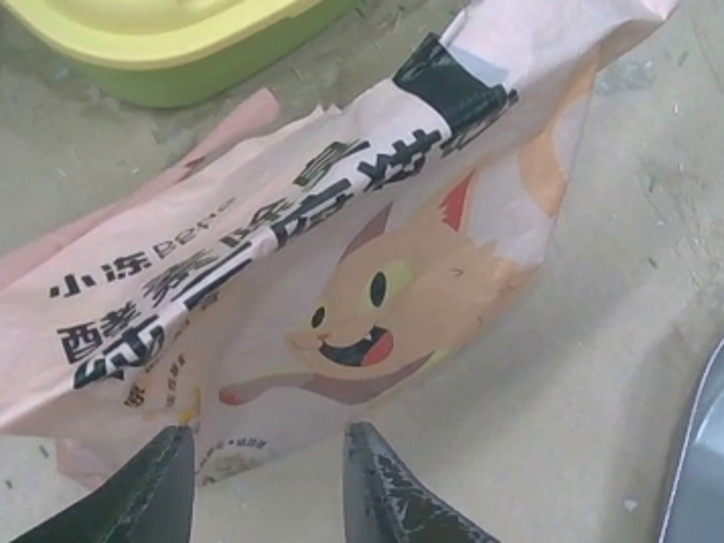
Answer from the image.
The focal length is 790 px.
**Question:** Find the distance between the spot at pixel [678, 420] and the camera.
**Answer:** approx. 38.2 cm

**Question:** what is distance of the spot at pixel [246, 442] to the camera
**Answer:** approx. 30.1 cm

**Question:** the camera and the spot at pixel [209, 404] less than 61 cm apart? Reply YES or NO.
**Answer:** YES

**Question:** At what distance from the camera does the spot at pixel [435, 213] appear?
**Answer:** approx. 27.5 cm

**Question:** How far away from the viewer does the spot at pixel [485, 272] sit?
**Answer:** approx. 29.6 cm

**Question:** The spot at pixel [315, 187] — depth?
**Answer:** approx. 21.9 cm

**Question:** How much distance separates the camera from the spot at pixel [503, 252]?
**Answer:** approx. 29.4 cm

